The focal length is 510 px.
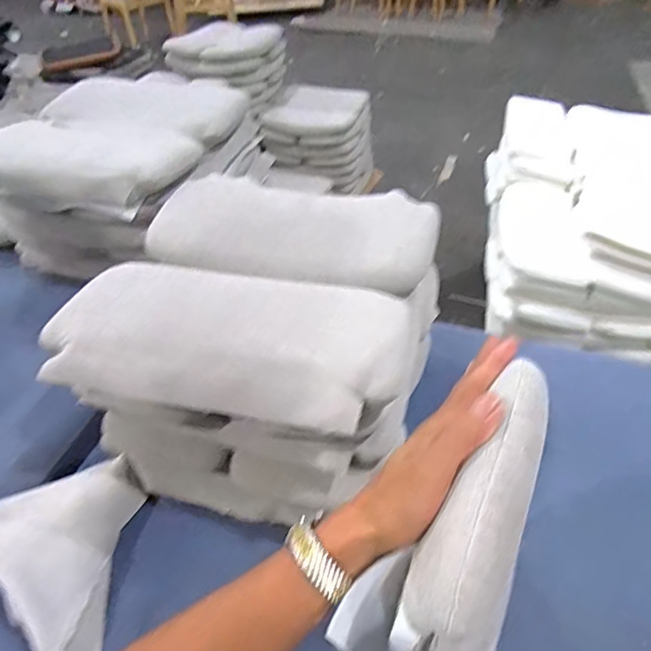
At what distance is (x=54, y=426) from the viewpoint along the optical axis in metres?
0.833

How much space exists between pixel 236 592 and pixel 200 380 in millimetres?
287

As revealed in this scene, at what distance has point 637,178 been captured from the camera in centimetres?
157.7

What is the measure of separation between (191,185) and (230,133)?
0.753 feet

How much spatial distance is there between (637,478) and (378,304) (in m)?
0.465

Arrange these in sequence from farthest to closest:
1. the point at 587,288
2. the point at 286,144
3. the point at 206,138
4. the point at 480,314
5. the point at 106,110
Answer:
the point at 286,144
the point at 480,314
the point at 587,288
the point at 106,110
the point at 206,138

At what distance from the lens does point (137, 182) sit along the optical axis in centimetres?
84.6

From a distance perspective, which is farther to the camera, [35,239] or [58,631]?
[35,239]

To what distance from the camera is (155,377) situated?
587 mm

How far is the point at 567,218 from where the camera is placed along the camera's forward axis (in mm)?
1573

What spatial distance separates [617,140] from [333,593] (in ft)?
6.168

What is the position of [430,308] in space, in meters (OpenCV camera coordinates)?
(0.163, -0.027, 0.801)

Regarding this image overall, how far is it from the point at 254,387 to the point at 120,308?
0.224 meters

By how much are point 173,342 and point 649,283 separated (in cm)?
123.8

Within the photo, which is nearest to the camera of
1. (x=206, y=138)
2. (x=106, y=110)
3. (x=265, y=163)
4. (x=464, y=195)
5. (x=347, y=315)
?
(x=347, y=315)

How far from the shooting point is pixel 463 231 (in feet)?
8.591

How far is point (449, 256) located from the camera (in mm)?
2617

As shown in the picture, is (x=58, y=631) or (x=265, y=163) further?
(x=265, y=163)

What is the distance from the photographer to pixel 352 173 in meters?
2.425

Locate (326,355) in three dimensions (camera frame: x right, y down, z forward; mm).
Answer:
(1, 33, 565)

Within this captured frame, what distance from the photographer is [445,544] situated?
0.279 meters

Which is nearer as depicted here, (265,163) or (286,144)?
(265,163)

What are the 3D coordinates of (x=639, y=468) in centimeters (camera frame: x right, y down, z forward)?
(45.9, 20.9, 75.4)
